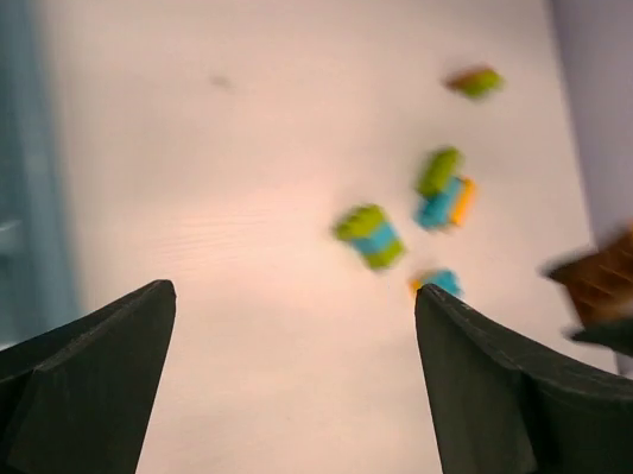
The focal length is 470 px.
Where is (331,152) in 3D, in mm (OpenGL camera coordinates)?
(16, 90, -497)

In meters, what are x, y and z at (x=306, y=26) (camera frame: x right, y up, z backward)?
(-0.010, 0.229, -0.504)

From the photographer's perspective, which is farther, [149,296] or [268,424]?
[268,424]

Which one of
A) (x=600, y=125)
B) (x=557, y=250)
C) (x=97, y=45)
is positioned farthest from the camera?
(x=600, y=125)

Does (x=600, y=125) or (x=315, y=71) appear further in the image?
(x=600, y=125)

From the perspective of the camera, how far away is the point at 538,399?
0.226 feet

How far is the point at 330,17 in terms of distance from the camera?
20.65 inches

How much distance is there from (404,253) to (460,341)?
435 millimetres

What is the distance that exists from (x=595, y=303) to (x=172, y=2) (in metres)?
0.414

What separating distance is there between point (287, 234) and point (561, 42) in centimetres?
64.8

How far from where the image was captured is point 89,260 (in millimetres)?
353

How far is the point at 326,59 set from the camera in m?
0.512

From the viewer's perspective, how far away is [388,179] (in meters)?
0.537

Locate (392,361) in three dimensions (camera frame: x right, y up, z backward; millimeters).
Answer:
(82, -134, -500)

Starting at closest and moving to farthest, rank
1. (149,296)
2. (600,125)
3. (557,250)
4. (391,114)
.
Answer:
(149,296), (391,114), (557,250), (600,125)

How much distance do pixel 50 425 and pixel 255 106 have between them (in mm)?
408

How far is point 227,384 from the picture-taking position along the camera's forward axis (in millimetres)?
398

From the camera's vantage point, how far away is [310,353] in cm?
44.6

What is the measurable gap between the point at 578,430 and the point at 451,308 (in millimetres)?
59

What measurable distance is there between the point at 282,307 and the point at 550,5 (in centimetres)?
73.0

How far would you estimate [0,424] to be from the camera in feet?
0.218

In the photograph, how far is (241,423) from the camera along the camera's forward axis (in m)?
0.399

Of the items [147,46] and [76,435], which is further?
[147,46]
